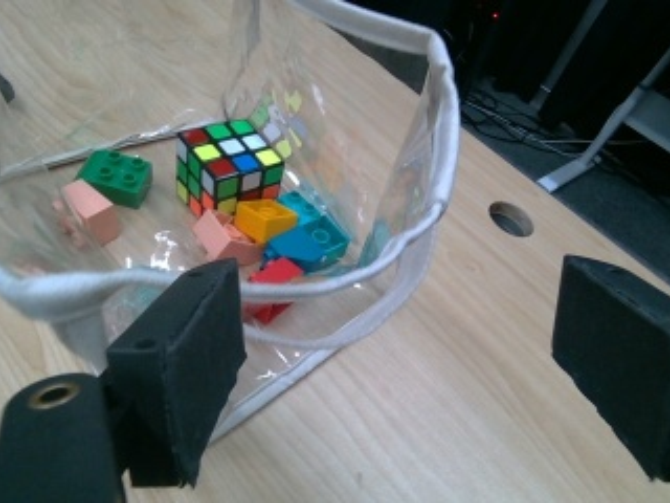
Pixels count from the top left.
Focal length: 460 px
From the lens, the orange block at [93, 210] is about 11.3 inches away.
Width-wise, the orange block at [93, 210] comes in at 0.9 inches.
